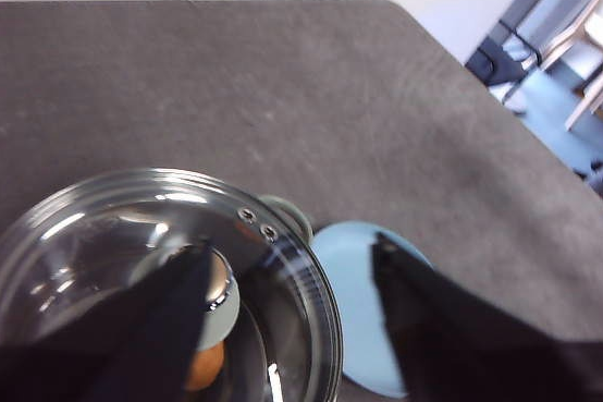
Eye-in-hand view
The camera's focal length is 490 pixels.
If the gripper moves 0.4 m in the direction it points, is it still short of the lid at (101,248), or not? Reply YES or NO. NO
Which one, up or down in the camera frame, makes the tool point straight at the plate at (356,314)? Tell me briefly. Down, toward the plate at (356,314).
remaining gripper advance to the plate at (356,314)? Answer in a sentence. That'd be 0.331 m.
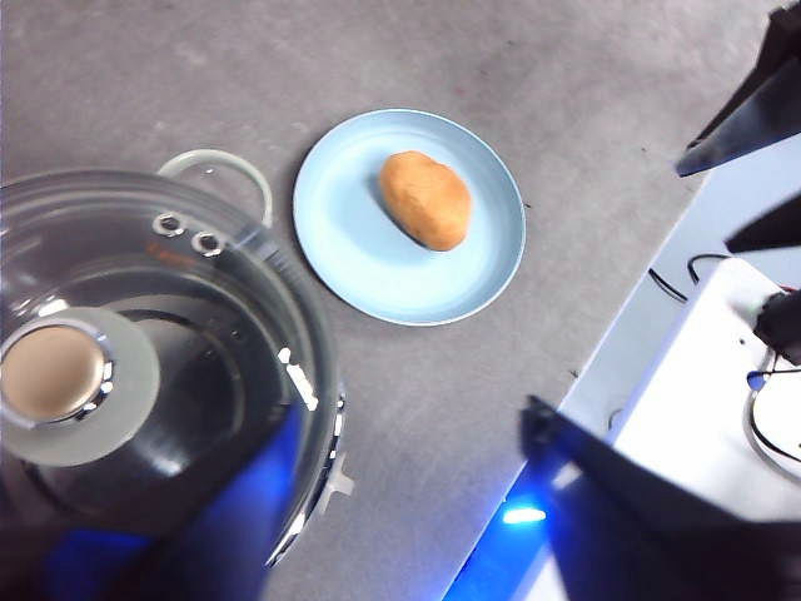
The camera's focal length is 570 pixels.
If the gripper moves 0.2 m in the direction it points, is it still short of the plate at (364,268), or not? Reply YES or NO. YES
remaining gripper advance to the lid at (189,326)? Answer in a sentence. That'd be 0.242 m.
